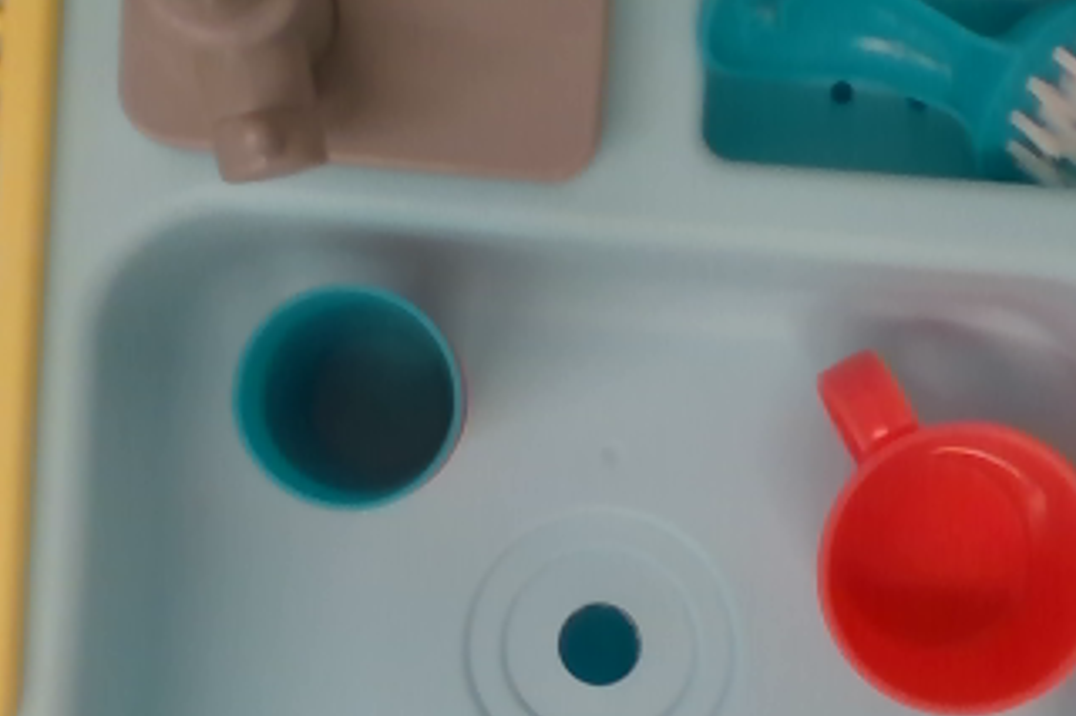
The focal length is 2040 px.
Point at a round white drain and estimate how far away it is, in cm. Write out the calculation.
Location: (600, 620)
Opposite edges: (469, 643), (734, 643)
Span in the image = 734 − 469 = 265 px
Real span ≈ 5.8 cm
Distance = focal length × real span / span in the image = 2040 × 5.8 / 265 = 44.6 cm
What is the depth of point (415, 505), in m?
0.45
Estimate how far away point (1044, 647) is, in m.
0.42
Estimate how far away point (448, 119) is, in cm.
36.1
